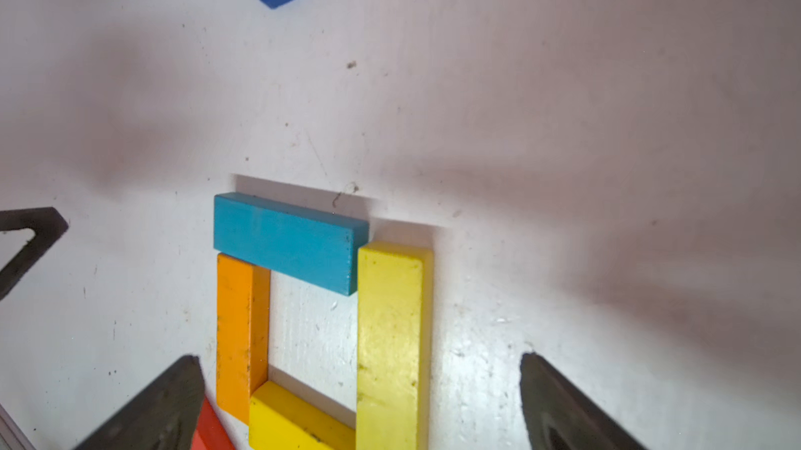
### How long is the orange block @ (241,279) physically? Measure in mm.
About 86 millimetres

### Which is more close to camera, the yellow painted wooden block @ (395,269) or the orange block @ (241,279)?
The yellow painted wooden block

